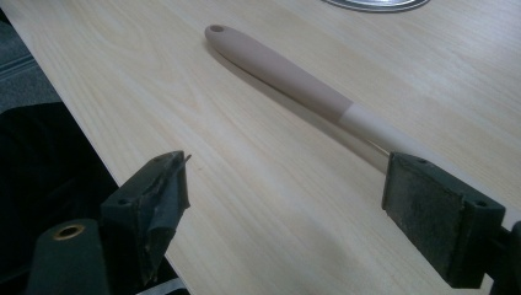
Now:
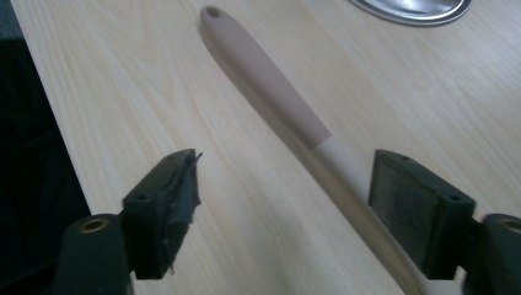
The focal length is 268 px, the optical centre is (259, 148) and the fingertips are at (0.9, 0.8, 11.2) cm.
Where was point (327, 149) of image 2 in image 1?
[353, 115]
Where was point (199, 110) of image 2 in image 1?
[223, 110]
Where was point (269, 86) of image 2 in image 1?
[283, 77]
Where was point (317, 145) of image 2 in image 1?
[343, 114]
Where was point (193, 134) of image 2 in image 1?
[222, 131]
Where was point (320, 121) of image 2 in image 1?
[338, 92]
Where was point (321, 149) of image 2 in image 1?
[348, 117]
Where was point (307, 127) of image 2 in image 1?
[328, 101]
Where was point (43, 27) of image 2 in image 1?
[66, 71]
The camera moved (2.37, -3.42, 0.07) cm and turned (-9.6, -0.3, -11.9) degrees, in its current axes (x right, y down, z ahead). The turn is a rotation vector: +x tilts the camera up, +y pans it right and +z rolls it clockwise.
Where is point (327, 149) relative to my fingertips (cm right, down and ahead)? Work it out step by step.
In image 1: (353, 115)
Lens distortion: small
Without the rotation = (353, 115) rotated by (9.6, 0.3, 11.9) degrees = (367, 90)
Parallax in y = 90 - 149 = -59 px
Pixels from centre = 90 - 148 = -58 px
Depth = (focal length * move down - pixels from centre * move ahead) / parallax = (268 * (-3.42) - (-58) * 0.07) / (-59) = (-916.56 - (-4.06)) / (-59) = -912.5 / (-59) = 15.5 cm
Right of the camera = (x - centre x) * depth / focal length = (327 - 259) * 15.5 / 268 = 3.9 cm
Down from the camera = (y - centre y) * depth / focal length = (149 - 148) * 15.5 / 268 = 0.1 cm
Offset = (right, down, depth) - fingertips = (3.9, 0.1, 15.5) - (0.9, 0.8, 11.2) = (3.0, -0.7, 4.3) cm
Between the fingers? no
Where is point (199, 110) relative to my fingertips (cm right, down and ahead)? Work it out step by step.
In image 1: (223, 110)
Lens distortion: small
Without the rotation = (223, 110) rotated by (9.6, 0.3, 11.9) degrees = (237, 56)
Parallax in y = 56 - 110 = -54 px
Pixels from centre = 56 - 148 = -92 px
Depth = (focal length * move down - pixels from centre * move ahead) / parallax = (268 * (-3.42) - (-92) * 0.07) / (-54) = (-916.56 - (-6.44)) / (-54) = -910.12 / (-54) = 16.9 cm
Right of the camera = (x - centre x) * depth / focal length = (199 - 259) * 16.9 / 268 = -3.8 cm
Down from the camera = (y - centre y) * depth / focal length = (110 - 148) * 16.9 / 268 = -2.4 cm
Offset = (right, down, depth) - fingertips = (-3.8, -2.4, 16.9) - (0.9, 0.8, 11.2) = (-4.7, -3.2, 5.7) cm
Between the fingers? no
